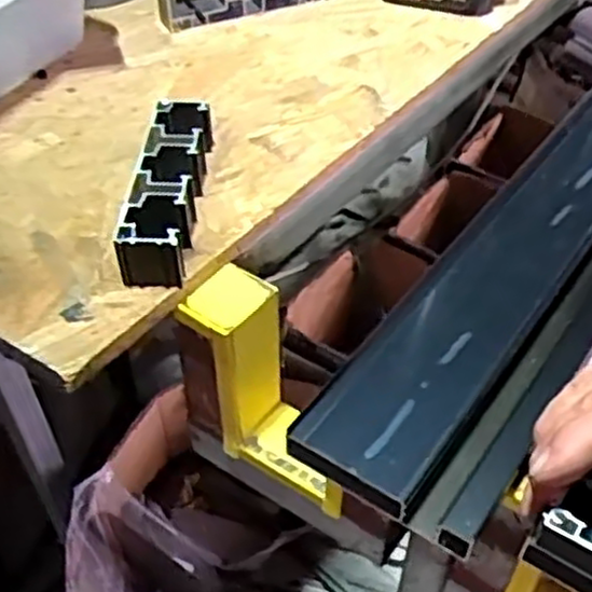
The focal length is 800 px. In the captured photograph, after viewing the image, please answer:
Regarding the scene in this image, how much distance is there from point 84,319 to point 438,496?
0.197m

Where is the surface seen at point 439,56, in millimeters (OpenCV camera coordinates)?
(108, -180, 609)

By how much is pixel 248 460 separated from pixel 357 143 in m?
0.217

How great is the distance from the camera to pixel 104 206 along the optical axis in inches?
18.86

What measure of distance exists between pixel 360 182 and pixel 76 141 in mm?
187

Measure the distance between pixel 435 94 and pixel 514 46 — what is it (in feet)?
0.528

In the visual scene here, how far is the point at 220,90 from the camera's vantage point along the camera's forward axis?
57.2 centimetres

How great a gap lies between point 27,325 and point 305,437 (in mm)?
157

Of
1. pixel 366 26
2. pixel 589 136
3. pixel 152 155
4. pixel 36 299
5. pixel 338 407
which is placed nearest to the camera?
pixel 338 407

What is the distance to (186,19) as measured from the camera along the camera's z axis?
2.101 feet

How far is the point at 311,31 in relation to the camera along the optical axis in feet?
2.107

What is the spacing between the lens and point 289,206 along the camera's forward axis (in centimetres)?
49.2

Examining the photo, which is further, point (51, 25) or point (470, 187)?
point (470, 187)

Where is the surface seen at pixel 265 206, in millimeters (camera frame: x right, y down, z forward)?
(-18, -53, 479)

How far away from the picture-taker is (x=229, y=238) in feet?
1.501

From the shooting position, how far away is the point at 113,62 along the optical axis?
612 mm

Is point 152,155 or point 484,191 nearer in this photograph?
point 152,155

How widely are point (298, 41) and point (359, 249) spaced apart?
47.3 centimetres

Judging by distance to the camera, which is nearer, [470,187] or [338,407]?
[338,407]

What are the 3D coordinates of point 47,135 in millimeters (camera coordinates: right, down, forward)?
(-159, -103, 533)

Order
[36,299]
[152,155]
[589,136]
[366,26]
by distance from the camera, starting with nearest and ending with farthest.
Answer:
[36,299]
[152,155]
[589,136]
[366,26]

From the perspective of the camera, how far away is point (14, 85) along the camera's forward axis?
581 millimetres

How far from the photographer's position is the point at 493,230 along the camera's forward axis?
0.452 m
